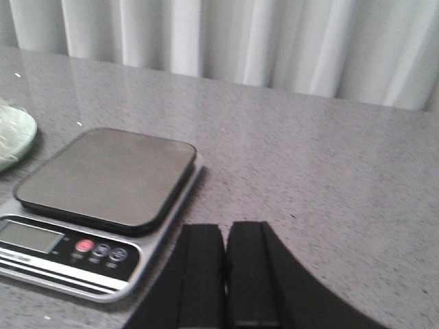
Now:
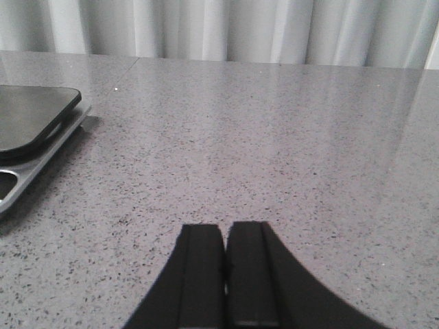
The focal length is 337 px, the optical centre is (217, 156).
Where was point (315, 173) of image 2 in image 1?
[427, 291]
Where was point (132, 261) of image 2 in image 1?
out of view
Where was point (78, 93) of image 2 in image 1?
[194, 150]
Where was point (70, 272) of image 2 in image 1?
out of view
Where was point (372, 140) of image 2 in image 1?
out of view
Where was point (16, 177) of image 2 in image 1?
[138, 251]
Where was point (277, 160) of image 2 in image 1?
[385, 262]
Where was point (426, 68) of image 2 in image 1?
out of view
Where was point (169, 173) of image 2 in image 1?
hidden
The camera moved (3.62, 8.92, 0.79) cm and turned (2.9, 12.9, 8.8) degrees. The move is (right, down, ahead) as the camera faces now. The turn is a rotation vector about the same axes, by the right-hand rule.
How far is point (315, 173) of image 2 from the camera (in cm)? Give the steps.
Same point in image 1: (427, 291)
Lens distortion: small
With the camera's turn undone = (427, 291) rotated by (-2.9, -12.9, -8.8) degrees = (353, 270)
Disparity in y = 270 - 173 = 97 px
Pixels from centre = 270 - 156 = 114 px
Depth = (focal length * move down - pixels from centre * move ahead) / disparity = (337 * 8.92 - 114 * 0.79) / 97 = (3006.04 - 90.06) / 97 = 2915.98 / 97 = 30.1 cm
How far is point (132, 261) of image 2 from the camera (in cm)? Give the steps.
Same point in image 1: out of view, so can't triangulate
Estimated depth ~ 20.6 cm
